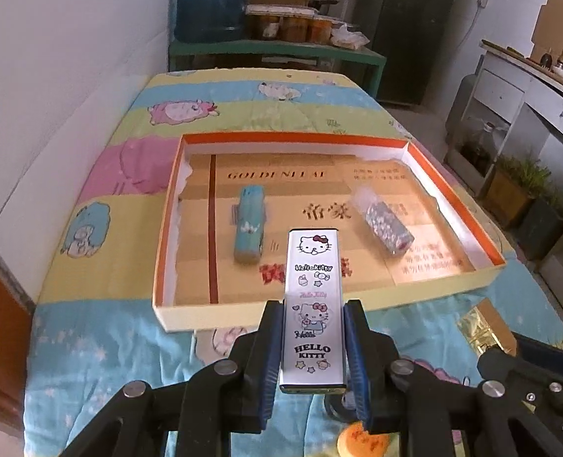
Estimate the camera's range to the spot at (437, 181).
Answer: 32.7 cm
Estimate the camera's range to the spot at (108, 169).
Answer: 32.3 cm
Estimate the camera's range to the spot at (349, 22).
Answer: 182.4 cm
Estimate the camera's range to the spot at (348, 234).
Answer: 27.8 cm
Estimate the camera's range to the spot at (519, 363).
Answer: 10.4 cm
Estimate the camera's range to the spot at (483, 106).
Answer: 121.0 cm
